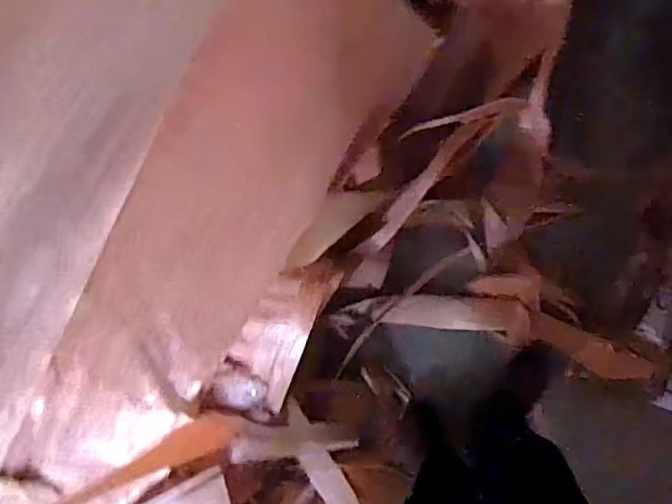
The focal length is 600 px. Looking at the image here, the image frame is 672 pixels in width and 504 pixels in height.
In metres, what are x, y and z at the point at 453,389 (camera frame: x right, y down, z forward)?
(0.246, 0.287, 1.202)

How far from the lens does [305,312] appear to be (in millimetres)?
931

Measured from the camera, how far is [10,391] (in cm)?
80.7

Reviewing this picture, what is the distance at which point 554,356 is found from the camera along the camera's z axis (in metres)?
1.148

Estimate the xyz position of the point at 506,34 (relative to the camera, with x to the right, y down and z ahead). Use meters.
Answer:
(0.322, -0.400, 1.120)

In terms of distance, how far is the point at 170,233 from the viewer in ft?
2.657

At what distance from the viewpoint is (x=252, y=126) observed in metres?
0.812

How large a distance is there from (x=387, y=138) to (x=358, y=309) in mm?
365

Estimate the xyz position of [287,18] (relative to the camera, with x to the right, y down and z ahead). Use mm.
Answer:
(-53, -290, 814)

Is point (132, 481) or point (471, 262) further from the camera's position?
point (471, 262)

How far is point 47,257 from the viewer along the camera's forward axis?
0.810 metres

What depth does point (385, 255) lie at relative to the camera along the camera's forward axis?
4.053 feet

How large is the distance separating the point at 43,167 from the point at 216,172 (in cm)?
21.2

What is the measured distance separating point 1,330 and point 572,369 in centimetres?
94.2

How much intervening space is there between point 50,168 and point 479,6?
0.754 m

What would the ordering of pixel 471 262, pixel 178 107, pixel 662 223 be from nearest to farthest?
pixel 178 107, pixel 662 223, pixel 471 262

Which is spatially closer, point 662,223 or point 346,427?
point 662,223

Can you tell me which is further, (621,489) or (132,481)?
(621,489)

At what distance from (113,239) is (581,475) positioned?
934 millimetres

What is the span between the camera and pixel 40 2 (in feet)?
2.813

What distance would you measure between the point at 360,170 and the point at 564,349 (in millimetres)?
554

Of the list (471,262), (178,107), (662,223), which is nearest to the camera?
(178,107)

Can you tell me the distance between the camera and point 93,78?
2.776 feet
